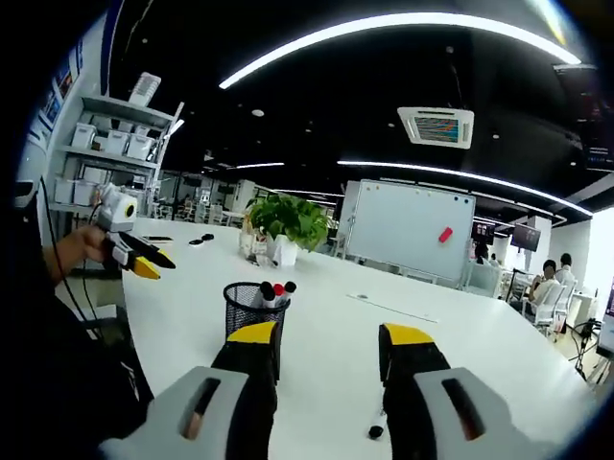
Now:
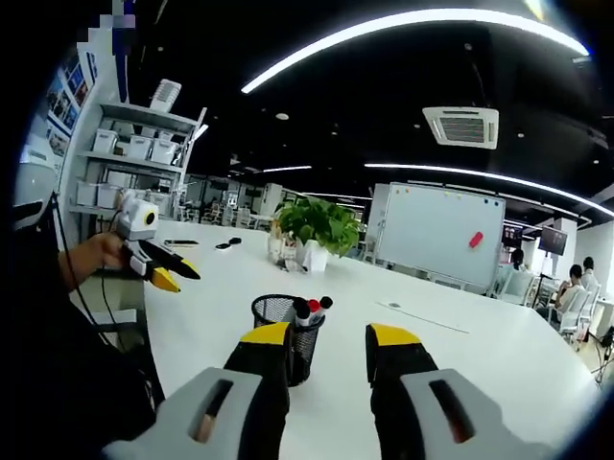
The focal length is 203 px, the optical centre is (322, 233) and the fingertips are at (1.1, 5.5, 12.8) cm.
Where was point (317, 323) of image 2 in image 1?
[283, 306]
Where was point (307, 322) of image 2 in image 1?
[273, 304]
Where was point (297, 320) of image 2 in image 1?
[264, 302]
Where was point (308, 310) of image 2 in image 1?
[273, 294]
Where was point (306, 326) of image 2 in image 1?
[272, 308]
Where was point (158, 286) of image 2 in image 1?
[139, 274]
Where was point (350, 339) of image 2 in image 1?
[321, 328]
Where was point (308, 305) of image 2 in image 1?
[274, 289]
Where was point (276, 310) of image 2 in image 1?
[246, 296]
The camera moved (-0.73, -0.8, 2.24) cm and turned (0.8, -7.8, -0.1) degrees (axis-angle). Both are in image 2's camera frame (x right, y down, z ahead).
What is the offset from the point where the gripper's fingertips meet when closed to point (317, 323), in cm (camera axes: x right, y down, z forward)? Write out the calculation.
Match in image 1: (283, 306)
Lens distortion: too large to triangulate
Depth ≈ 20.5 cm
Right of the camera ≈ -0.5 cm
Down from the camera ≈ 9.8 cm
Offset = (right, down, depth) - fingertips = (-0.5, 9.8, 20.5) - (1.1, 5.5, 12.8) = (-1.6, 4.3, 7.7) cm
If I closed now, would that point be between the fingertips? no
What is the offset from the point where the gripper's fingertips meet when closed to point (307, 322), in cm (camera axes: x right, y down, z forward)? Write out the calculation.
Match in image 1: (273, 304)
Lens distortion: too large to triangulate
Depth ≈ 19.4 cm
Right of the camera ≈ -1.5 cm
Down from the camera ≈ 9.2 cm
Offset = (right, down, depth) - fingertips = (-1.5, 9.2, 19.4) - (1.1, 5.5, 12.8) = (-2.6, 3.7, 6.6) cm
If I closed now, would that point be between the fingertips? no
